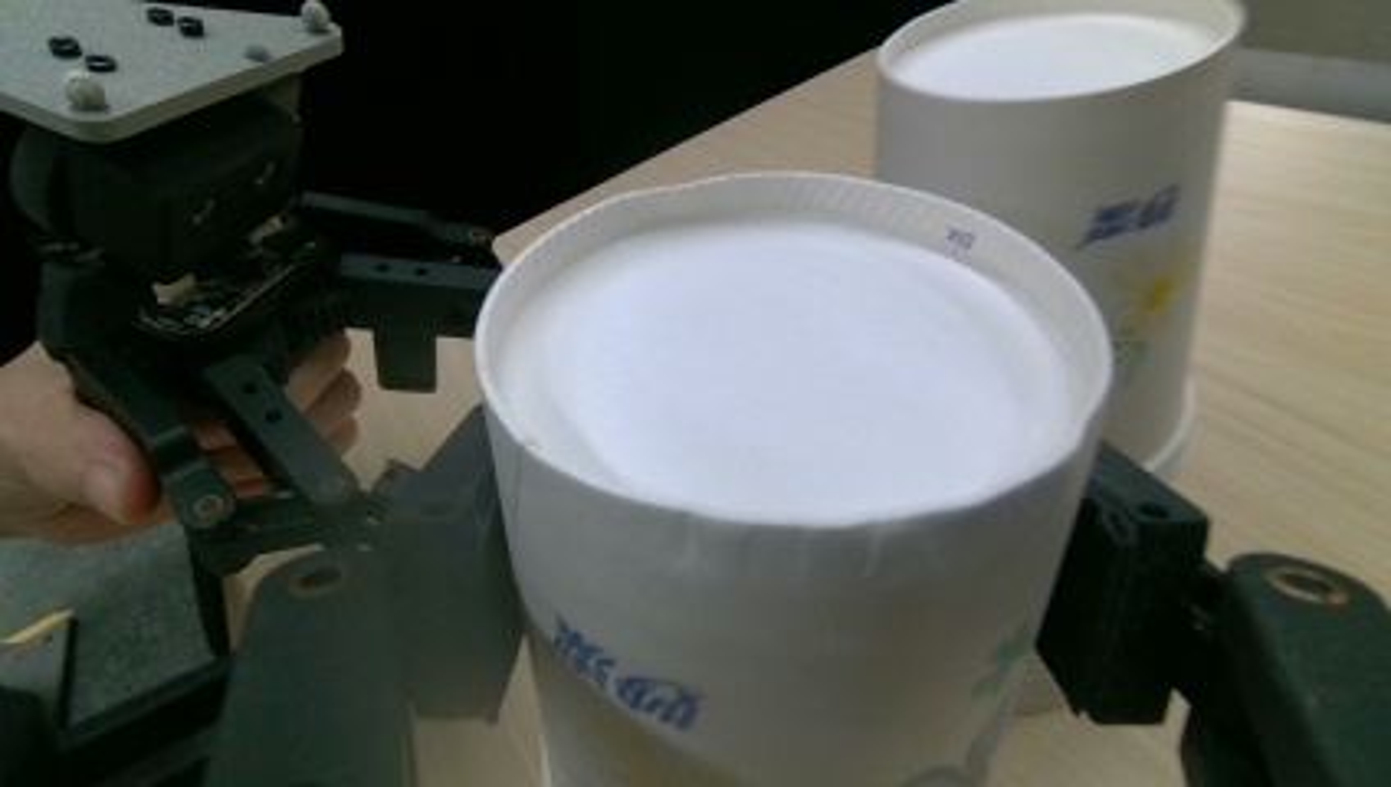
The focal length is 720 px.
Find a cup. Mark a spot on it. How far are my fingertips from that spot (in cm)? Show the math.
Where the fingertips would meet: at (750, 434), depth ≈ 11.2 cm
Cup: at (795, 359), depth ≈ 7.3 cm
Forward = object depth - fingertip depth = 7.3 - 11.2 = -3.9 cm
Right of the fingertips ≈ 0.2 cm
Down from the fingertips ≈ -1.0 cm
Distance = √(forward² + right² + down²) = √((-3.9)² + 0.2² + (-1.0)²) = 4.0 cm
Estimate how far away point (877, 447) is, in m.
0.064
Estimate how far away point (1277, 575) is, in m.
0.065
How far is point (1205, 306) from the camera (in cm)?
30.7
